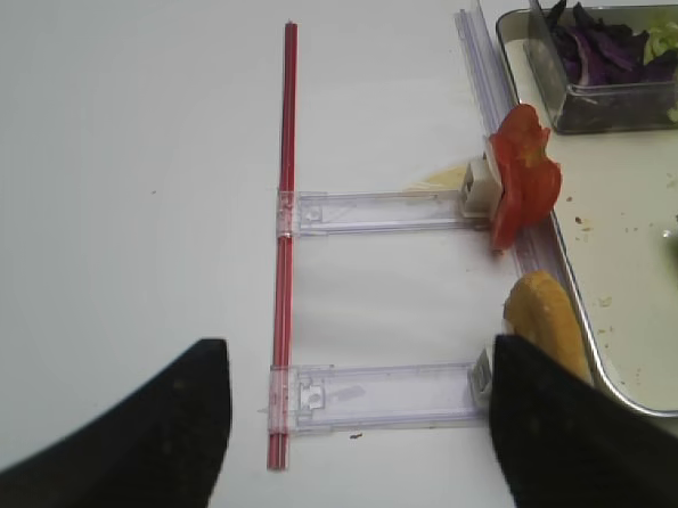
<question>You're trying to reach the tray at (628,181). Move left or right?
A) right
B) left</question>
<answer>A</answer>
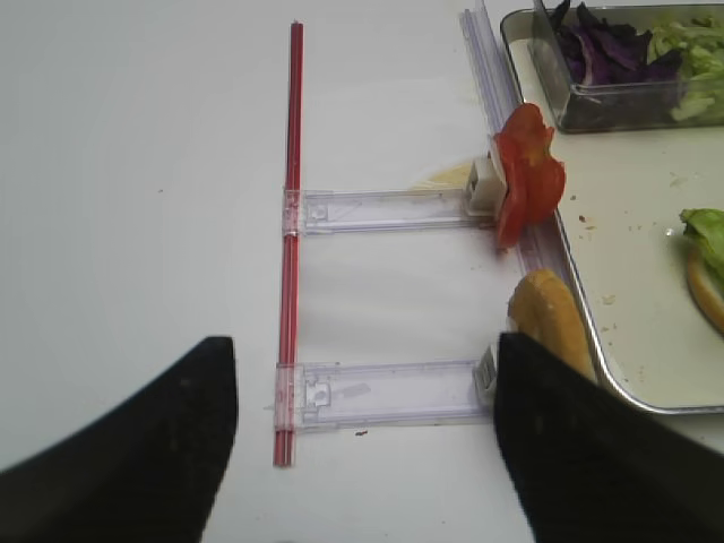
<question>You're trying to reach the tray at (631,180). Move left or right?
A) left
B) right</question>
<answer>B</answer>
